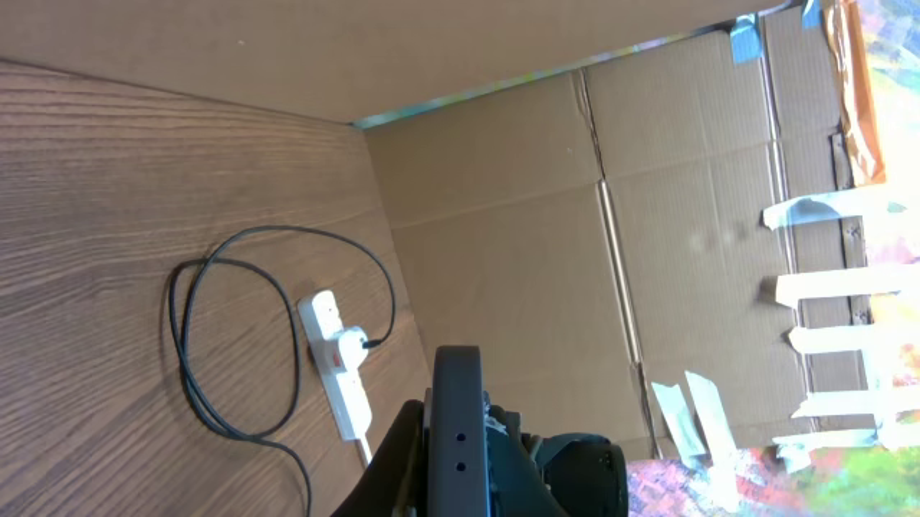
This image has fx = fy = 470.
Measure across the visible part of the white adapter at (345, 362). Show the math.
Real span ~ 20.4 cm
Edge pixels: (322, 292), (367, 429)
Span in the image = sqrt((367 - 322)**2 + (429 - 292)**2) = 144 px
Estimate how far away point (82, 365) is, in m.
0.335
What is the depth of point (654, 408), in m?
0.950
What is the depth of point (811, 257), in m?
0.850
